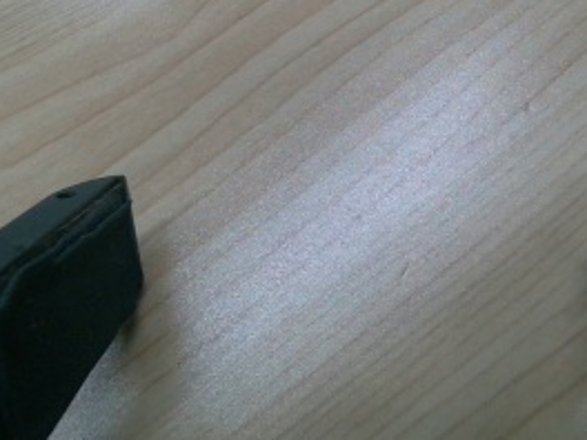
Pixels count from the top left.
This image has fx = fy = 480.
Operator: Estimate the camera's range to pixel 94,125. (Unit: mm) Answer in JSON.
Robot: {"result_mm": 115}
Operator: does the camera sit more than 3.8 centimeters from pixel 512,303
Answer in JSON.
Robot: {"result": true}
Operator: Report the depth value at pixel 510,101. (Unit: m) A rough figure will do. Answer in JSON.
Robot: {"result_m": 0.11}
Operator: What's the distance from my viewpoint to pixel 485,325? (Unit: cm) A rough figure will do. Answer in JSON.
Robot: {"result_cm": 9}
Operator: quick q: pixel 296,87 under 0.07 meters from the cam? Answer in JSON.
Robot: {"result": false}
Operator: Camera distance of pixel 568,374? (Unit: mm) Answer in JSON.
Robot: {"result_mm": 87}
